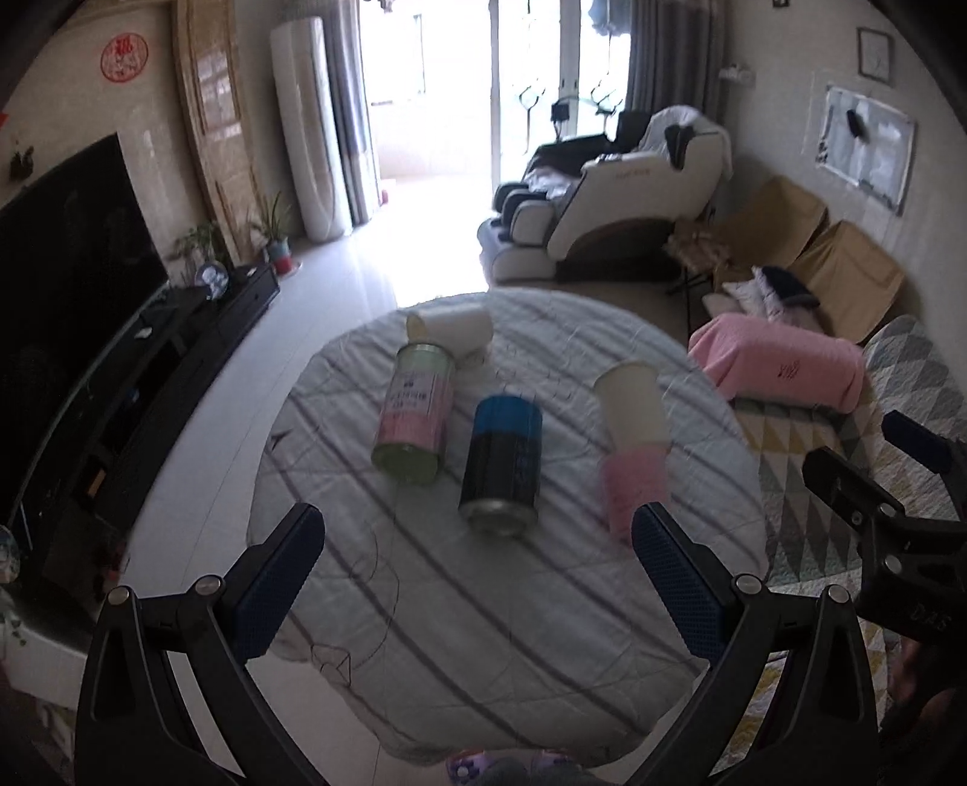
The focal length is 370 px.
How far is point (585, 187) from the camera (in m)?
1.409
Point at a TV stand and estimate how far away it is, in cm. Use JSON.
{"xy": [159, 375], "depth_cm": 115.3}
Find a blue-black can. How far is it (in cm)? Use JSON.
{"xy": [501, 476], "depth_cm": 28.1}
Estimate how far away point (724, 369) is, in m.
0.768
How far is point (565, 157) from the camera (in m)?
1.767
